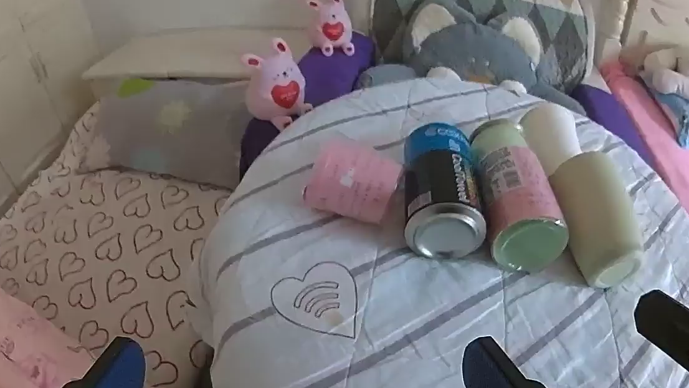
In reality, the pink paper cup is 65 mm wide.
